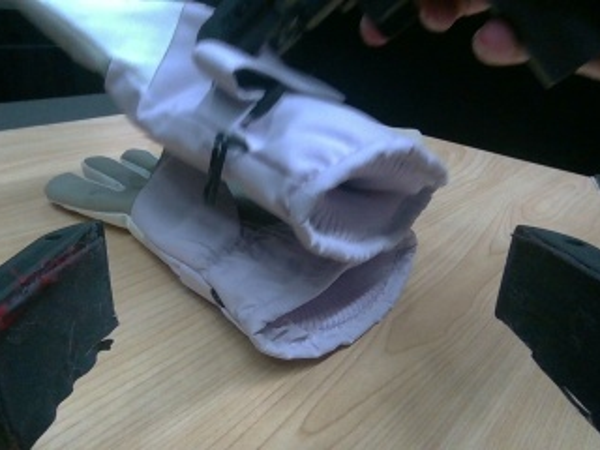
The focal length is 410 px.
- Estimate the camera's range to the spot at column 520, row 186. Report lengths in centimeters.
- Maybe 39.1 centimeters.
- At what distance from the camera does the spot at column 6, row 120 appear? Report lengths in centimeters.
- About 131.3 centimeters.
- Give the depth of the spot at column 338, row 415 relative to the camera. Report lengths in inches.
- 6.0 inches, roughly.
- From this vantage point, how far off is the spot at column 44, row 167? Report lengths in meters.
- Close to 0.340 meters.
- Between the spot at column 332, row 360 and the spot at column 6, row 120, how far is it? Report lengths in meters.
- 1.591 meters or so.
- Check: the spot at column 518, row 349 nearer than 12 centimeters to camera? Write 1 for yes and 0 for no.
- 0
